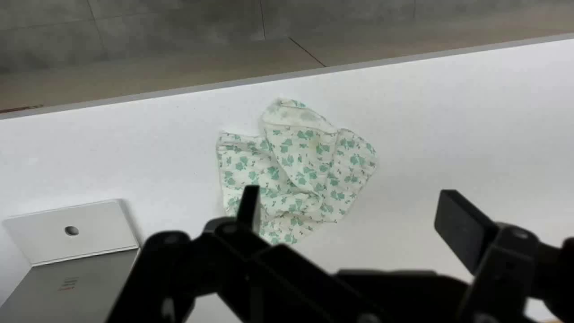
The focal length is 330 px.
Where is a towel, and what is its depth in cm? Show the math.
Pixel: (300, 154)
Edge pixels: (225, 130), (348, 211)
Span in the image = √((348 − 225)² + (211 − 130)²) = 147 px
Actual span ≈ 26.3 cm
Depth = focal length × actual span ÷ span in the image = 330 × 26.3 ÷ 147 = 59.0 cm
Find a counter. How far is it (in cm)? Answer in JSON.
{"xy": [449, 126], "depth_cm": 56.1}
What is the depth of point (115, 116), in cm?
48.2
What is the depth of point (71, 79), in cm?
60.6
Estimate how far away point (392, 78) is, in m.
0.51
